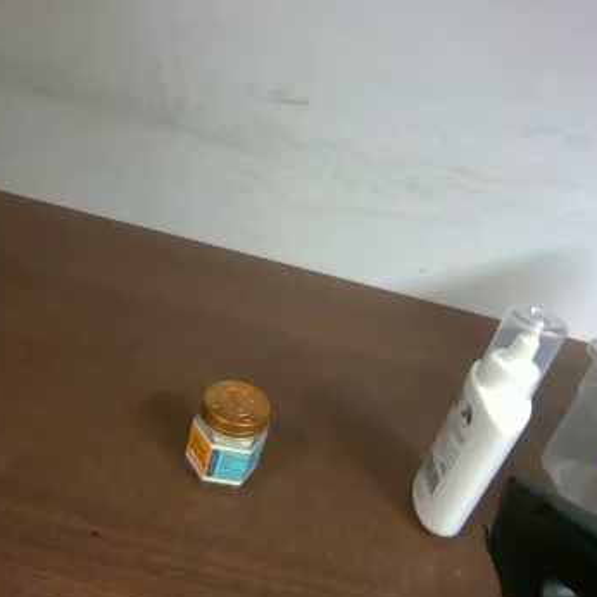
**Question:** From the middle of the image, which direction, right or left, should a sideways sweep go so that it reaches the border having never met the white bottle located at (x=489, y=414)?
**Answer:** left

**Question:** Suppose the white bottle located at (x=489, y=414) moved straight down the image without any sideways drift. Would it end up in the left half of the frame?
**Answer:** no

